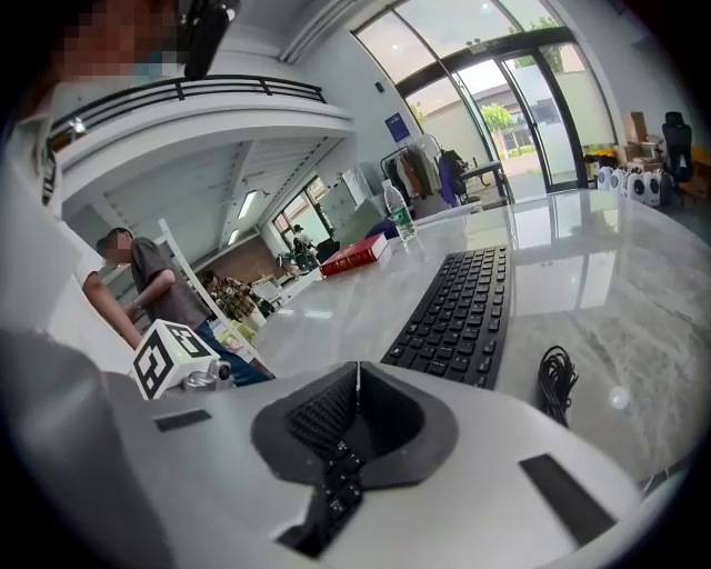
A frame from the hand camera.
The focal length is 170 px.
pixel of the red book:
<353, 255>
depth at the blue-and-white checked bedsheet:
not found
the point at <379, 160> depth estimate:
2.68 m
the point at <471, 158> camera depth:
2.07 m
